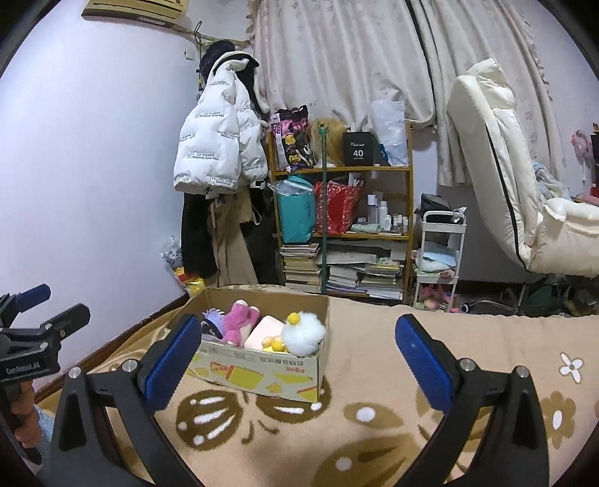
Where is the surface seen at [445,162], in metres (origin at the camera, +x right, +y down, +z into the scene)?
(0.765, -0.450, 0.965)

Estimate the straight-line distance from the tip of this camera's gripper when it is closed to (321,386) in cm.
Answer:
26.8

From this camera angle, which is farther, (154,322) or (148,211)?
(148,211)

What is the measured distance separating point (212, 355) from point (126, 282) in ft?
3.49

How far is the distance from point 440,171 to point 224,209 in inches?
46.04

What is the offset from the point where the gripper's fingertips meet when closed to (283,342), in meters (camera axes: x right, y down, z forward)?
(-0.021, 0.090, 0.162)

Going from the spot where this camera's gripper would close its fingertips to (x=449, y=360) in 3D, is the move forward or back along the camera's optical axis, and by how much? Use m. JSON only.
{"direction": "back", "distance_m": 0.065}

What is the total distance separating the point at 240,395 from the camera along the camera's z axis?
1.025 ft

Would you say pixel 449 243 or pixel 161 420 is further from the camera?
pixel 449 243

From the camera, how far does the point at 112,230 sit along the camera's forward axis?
899mm

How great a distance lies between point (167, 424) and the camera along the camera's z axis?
0.780 feet

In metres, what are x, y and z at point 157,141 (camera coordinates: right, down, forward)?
(-0.827, -0.623, 1.060)

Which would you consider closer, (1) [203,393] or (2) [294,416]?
(2) [294,416]

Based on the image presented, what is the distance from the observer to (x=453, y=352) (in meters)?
0.34

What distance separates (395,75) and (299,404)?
4.479ft

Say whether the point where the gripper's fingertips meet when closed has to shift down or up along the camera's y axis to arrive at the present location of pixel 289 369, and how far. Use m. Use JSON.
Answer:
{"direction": "down", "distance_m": 0.120}

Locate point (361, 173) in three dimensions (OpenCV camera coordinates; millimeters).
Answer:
(315, -375, 1088)

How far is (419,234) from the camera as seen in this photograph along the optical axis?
3.360ft

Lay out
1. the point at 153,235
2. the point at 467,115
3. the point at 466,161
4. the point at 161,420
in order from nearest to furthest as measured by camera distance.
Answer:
the point at 161,420 < the point at 467,115 < the point at 466,161 < the point at 153,235

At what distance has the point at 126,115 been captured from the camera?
0.84 m

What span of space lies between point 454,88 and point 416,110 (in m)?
0.28

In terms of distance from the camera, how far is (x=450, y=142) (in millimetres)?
910

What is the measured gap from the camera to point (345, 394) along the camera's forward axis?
0.31m

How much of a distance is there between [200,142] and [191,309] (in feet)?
2.42

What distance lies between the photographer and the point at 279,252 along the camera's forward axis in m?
1.29

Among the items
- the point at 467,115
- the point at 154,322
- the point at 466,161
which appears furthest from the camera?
the point at 466,161

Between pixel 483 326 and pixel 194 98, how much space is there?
1859 mm
